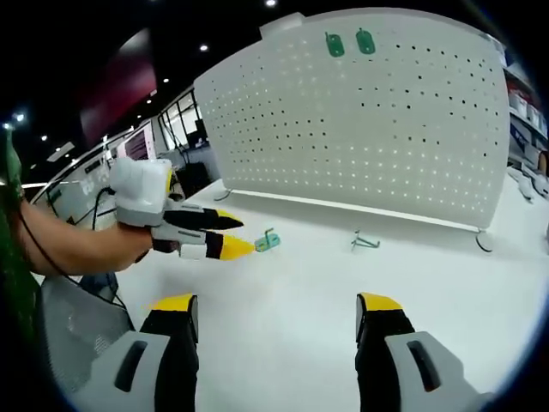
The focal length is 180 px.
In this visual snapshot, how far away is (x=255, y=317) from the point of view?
20.0 cm

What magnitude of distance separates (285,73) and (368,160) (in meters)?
0.22

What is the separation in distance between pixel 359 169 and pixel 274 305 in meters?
0.26

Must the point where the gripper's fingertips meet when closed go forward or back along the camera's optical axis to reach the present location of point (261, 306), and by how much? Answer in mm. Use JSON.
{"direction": "forward", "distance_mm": 85}

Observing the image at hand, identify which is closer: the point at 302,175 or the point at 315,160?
the point at 315,160

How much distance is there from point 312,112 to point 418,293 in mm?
330

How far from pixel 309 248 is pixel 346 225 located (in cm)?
8.6

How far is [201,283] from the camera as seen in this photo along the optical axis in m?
0.26

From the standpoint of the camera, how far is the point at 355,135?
26.6 centimetres

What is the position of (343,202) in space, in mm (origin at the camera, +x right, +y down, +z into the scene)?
(136, -21, 355)

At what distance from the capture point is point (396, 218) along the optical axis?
11.48 inches

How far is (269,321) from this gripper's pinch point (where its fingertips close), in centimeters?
10.3

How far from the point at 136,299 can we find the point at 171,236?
21.5cm

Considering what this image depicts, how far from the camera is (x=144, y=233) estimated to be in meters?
0.16

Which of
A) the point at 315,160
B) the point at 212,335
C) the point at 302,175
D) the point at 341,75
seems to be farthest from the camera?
the point at 302,175

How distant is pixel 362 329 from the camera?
0.267ft

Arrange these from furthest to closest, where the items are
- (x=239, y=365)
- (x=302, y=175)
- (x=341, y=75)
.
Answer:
1. (x=302, y=175)
2. (x=341, y=75)
3. (x=239, y=365)

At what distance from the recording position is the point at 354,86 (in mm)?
217

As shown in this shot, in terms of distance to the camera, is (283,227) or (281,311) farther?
(283,227)

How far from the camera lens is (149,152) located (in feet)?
2.01

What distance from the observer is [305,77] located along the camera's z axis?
0.818ft

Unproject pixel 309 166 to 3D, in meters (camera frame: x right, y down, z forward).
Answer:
(0.065, -0.092, 0.356)

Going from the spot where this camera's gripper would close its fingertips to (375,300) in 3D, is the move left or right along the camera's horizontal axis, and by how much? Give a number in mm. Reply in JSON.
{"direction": "right", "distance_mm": 50}

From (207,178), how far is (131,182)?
8.385ft

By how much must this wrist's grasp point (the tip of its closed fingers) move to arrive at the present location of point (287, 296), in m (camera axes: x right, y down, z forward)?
(0.002, 0.055, 0.091)

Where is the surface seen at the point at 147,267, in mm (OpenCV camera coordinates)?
(-289, 124, 317)

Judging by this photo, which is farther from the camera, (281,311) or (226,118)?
(226,118)
